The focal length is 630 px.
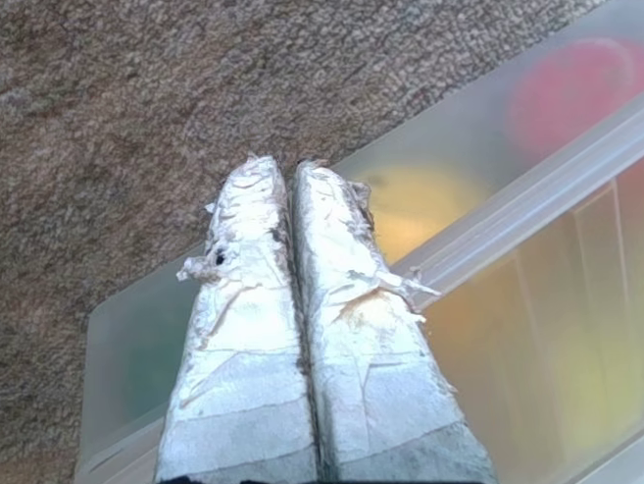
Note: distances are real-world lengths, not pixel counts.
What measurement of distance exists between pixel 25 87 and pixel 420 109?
0.146 m

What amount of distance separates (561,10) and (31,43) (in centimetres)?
20.0

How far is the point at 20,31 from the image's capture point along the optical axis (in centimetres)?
17.7

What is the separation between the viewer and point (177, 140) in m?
0.214

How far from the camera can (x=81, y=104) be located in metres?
0.194

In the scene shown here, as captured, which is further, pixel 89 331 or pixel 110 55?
pixel 89 331

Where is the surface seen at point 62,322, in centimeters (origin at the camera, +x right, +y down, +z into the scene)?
(-9.6, 3.0, 22.5)

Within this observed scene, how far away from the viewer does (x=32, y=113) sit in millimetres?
188

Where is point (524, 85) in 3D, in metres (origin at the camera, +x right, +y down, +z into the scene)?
(0.077, -0.060, 0.254)

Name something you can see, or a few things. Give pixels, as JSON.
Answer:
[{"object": "clear box", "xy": [583, 148]}]

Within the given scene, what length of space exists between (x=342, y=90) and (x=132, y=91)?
0.253 feet

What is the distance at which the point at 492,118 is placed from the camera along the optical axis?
248 millimetres

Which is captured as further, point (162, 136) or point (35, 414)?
point (35, 414)

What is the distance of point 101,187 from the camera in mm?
209

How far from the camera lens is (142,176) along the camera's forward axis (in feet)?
0.700

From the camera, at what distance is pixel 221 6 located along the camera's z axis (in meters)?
0.200

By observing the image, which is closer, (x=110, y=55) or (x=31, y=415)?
(x=110, y=55)

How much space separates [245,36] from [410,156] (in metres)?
0.075
